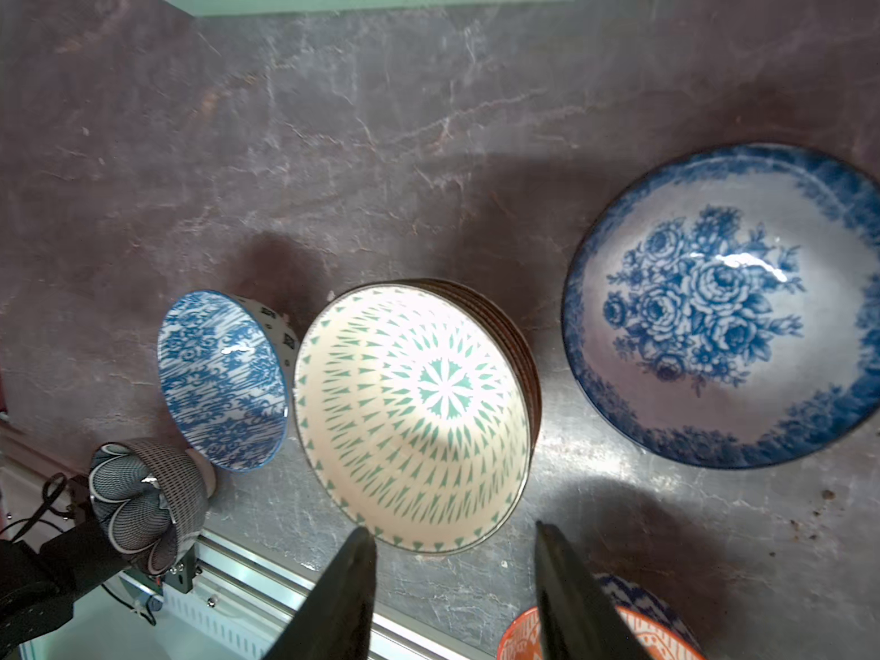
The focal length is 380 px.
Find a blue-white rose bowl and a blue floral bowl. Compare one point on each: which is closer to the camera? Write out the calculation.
Blue-white rose bowl: pixel (228, 345), depth ≈ 30.0 cm
Blue floral bowl: pixel (745, 305), depth ≈ 18.3 cm
Depths: 18.3 < 30.0
Answer: blue floral bowl
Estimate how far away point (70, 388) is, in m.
0.430
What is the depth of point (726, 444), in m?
0.163
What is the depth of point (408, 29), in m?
0.225
